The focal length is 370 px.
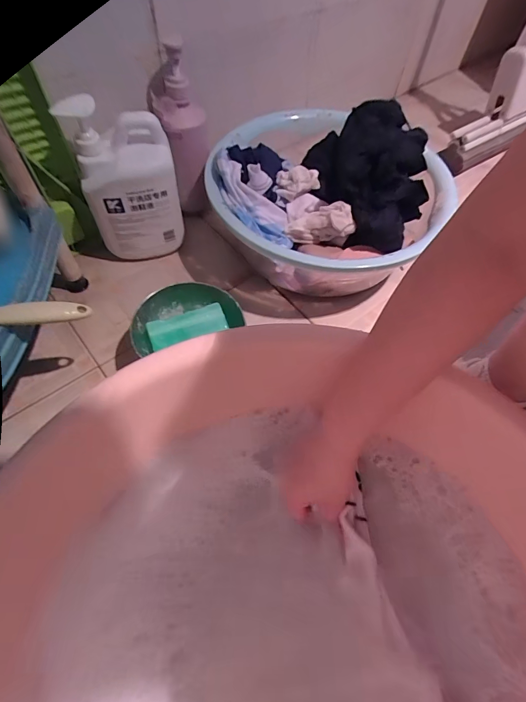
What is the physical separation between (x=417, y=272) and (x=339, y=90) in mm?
1090

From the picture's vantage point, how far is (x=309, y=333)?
37.4cm

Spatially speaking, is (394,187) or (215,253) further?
(215,253)

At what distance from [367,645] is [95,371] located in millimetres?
459

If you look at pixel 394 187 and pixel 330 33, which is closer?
pixel 394 187

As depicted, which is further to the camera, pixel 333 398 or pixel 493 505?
pixel 493 505

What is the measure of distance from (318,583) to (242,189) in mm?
500

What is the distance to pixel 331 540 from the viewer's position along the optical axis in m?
0.37

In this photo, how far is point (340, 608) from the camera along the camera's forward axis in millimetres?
339

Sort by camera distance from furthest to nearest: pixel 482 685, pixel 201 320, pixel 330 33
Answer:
1. pixel 330 33
2. pixel 201 320
3. pixel 482 685

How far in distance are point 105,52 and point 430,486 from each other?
65.9cm

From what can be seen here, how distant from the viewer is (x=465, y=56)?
1027 millimetres

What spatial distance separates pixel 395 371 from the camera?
312mm

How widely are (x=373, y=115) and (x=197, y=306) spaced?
0.40 meters

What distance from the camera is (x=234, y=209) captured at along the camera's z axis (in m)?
0.53

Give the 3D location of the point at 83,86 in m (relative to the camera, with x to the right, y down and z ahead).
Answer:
(-0.248, -0.364, 0.506)

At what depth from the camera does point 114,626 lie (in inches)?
12.46

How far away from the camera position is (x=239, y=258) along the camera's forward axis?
0.66 m

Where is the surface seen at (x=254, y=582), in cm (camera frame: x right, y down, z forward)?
(-0.8, 21.8, 34.6)

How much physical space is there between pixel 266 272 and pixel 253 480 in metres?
0.34

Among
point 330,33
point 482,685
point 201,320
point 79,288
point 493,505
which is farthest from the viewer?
point 330,33

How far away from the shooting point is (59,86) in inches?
19.96

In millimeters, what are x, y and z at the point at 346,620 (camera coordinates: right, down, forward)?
(76, 246, 335)
